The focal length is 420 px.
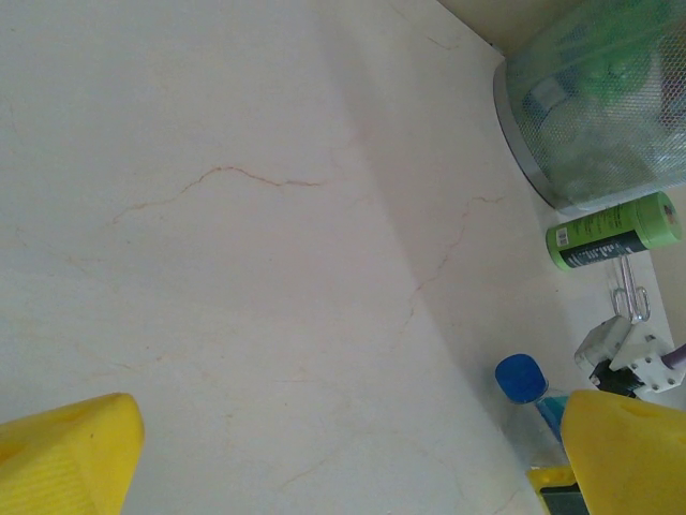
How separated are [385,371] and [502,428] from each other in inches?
4.85

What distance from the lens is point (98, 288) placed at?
0.179 meters

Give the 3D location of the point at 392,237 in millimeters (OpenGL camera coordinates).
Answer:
(35, 14, -302)

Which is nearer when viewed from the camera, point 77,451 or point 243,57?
point 77,451

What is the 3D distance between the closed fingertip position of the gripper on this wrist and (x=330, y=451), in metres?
0.148

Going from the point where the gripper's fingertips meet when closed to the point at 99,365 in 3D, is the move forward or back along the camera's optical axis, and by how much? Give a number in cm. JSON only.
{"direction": "forward", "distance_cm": 7.8}

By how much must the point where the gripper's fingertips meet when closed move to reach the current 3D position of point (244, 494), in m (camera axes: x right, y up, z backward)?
(-0.047, -0.074, -0.098)

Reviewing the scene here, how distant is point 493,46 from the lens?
1.676 ft

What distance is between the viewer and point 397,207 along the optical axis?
0.315 meters

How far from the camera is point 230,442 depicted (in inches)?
7.67

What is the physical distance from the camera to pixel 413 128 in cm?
35.7

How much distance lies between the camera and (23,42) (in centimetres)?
18.8

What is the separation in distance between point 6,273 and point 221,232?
9.2cm

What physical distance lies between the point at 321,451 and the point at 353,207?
0.152m

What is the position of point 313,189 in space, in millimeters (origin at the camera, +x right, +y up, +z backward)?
(-19, 43, -269)

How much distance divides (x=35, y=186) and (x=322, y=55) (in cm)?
21.3

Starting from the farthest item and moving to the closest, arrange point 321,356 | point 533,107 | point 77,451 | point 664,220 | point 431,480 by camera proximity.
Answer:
1. point 533,107
2. point 664,220
3. point 431,480
4. point 321,356
5. point 77,451

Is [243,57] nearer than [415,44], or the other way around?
[243,57]

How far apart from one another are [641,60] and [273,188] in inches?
13.25

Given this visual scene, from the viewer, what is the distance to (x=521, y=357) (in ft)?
1.027

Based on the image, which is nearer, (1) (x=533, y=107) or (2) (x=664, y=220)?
(2) (x=664, y=220)

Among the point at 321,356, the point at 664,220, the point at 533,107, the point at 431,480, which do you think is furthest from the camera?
the point at 533,107

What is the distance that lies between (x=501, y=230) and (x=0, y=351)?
0.373 metres

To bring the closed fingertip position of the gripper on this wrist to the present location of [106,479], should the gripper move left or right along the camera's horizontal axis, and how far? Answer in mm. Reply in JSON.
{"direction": "left", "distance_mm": 48}

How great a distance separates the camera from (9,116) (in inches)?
6.96

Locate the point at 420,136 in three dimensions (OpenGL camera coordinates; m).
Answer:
(0.066, 0.102, -0.360)

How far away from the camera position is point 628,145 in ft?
1.268
